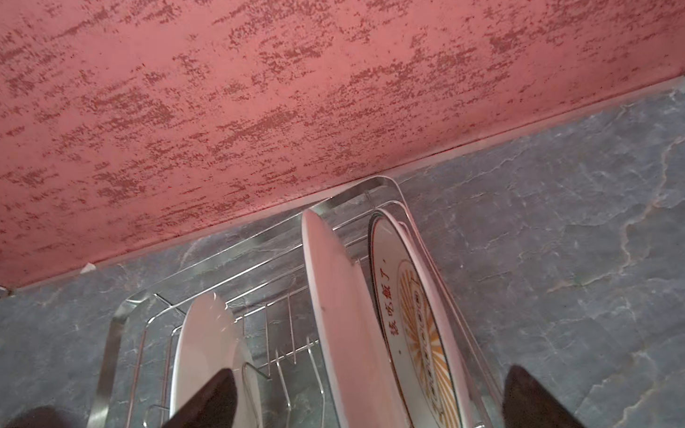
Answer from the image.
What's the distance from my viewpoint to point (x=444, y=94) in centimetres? 37.0cm or so.
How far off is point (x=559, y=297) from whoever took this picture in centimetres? 28.4cm or so.
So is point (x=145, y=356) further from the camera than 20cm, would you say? yep
